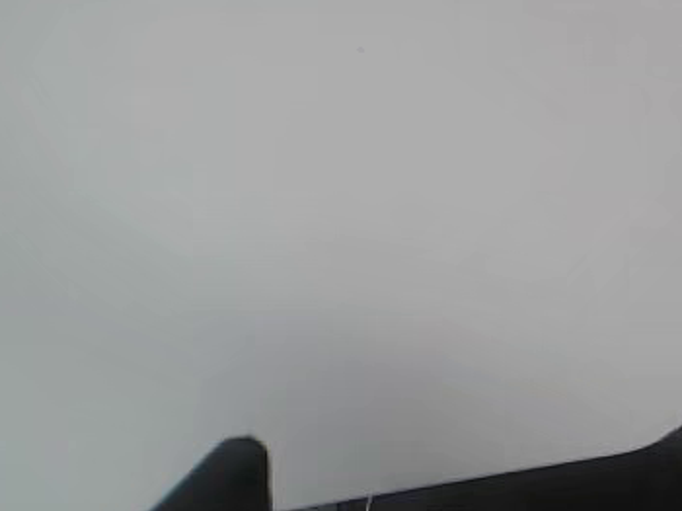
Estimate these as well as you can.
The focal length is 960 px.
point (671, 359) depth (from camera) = 0.340 metres
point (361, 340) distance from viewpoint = 0.338 metres
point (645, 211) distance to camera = 0.340 metres
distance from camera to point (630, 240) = 0.340 metres
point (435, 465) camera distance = 0.338 metres
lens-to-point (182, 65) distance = 0.336 metres
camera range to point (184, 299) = 0.337 metres
